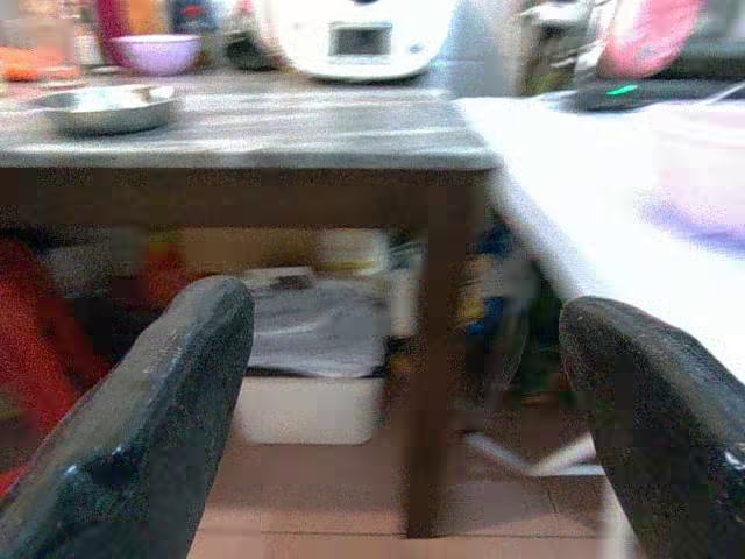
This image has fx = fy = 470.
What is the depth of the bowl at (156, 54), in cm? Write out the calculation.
Physical size: about 13.0 cm
Endpoints: (124, 56), (198, 53)
Size in the image = sqrt((198 - 124)^2 + (56 - 53)^2) = 74 px
Distance from the camera = focal length * physical size / size in the image = 470 * 13.0 / 74 = 82.6 cm
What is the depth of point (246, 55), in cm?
93.6
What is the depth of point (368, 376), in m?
0.900
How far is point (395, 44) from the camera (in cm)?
77.8
